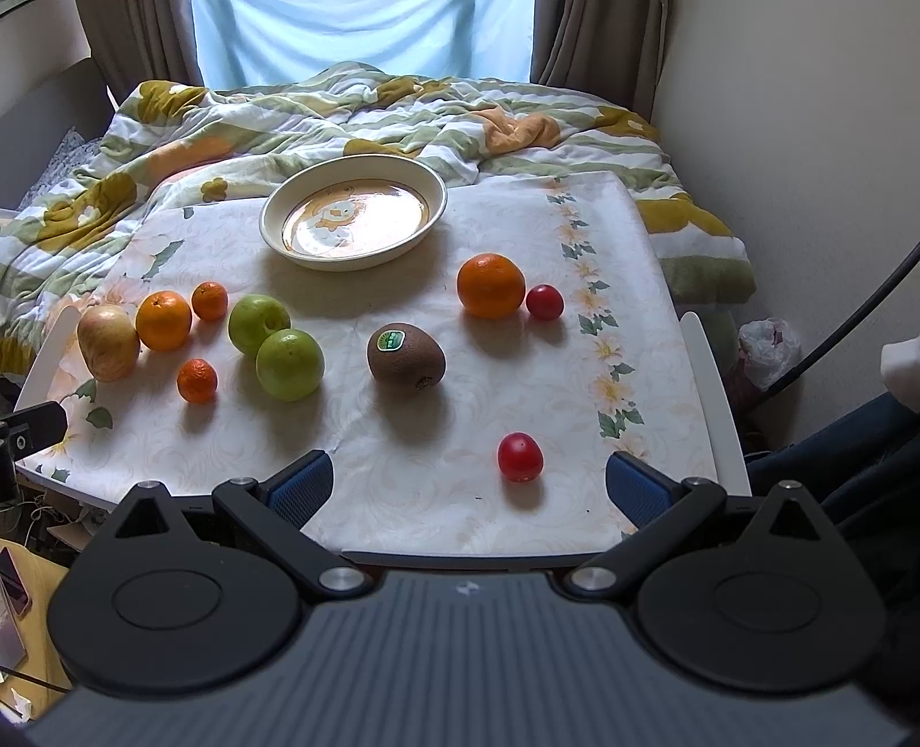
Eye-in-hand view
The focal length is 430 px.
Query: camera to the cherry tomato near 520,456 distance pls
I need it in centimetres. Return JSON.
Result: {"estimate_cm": 27.0}
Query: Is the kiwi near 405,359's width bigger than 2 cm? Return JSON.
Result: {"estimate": true}
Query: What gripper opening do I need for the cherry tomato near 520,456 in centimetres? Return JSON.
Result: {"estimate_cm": 3.0}
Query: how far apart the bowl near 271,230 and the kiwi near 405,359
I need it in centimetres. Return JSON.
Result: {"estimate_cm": 22.6}
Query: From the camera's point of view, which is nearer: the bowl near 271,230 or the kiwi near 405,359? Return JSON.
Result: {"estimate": "kiwi"}
